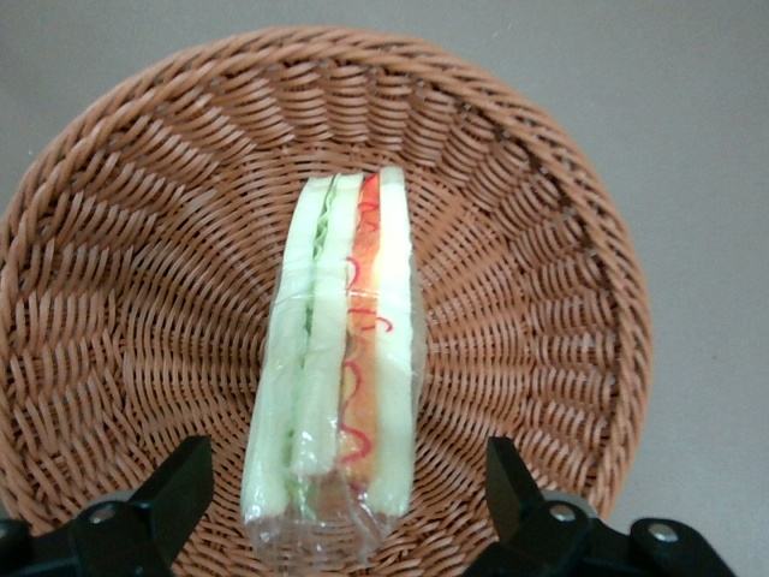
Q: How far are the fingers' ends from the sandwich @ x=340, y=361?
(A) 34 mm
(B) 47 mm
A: A
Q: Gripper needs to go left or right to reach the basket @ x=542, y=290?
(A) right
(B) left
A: A
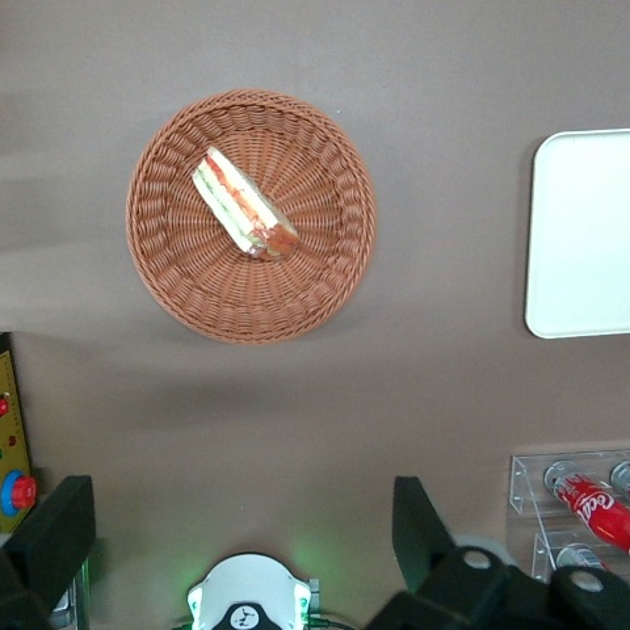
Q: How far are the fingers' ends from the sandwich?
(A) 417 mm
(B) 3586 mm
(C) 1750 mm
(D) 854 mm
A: A
